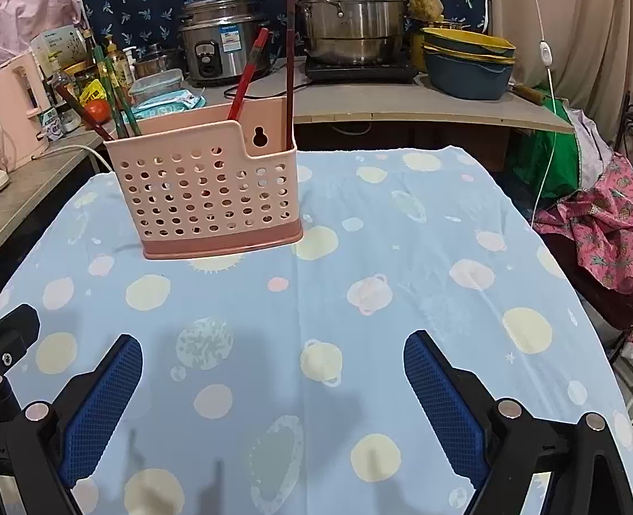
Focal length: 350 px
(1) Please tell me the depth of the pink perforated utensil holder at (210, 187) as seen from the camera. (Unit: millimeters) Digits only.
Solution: 317
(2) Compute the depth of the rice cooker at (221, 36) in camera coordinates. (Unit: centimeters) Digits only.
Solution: 74.6
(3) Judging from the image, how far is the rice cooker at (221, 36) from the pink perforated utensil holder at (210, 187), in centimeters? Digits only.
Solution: 67.8
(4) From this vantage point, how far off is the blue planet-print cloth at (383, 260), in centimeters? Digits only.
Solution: 34.8
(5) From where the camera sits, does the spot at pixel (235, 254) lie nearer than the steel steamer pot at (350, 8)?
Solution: Yes.
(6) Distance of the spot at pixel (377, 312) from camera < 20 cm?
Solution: No.
